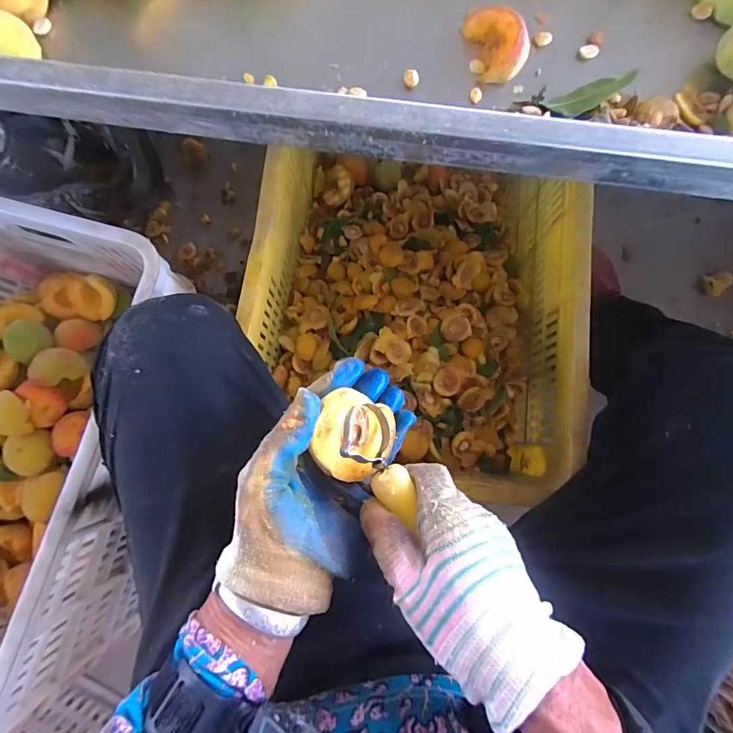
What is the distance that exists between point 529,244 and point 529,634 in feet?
1.63

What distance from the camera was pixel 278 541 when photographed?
238mm

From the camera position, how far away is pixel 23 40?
1.050 feet

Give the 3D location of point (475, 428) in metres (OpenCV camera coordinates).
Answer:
(0.128, 0.072, 0.509)

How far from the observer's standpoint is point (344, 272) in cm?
60.9

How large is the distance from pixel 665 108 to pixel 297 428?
35.5 centimetres

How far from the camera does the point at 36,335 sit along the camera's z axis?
0.55 meters

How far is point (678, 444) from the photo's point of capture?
0.30 meters

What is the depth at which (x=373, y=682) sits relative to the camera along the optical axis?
0.29 metres

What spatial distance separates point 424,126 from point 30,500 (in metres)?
0.61

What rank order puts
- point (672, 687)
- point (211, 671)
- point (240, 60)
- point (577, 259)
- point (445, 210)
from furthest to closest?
point (445, 210) > point (577, 259) > point (240, 60) > point (672, 687) > point (211, 671)

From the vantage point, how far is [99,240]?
43.4 cm

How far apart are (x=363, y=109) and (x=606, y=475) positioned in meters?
0.32

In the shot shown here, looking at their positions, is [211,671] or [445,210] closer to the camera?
[211,671]

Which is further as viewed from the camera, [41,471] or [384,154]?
[41,471]

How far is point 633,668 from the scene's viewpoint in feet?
1.00

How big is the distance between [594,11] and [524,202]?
10.82 inches

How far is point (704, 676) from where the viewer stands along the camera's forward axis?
0.29 metres

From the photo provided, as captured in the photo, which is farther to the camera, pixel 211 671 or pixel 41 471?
pixel 41 471

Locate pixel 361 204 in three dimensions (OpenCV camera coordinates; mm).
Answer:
(-8, -257, 667)

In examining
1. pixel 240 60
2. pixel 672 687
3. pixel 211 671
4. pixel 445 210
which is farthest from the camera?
pixel 445 210

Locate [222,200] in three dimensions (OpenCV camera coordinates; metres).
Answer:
(-0.256, -0.297, 0.745)

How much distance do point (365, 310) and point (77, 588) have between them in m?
0.46
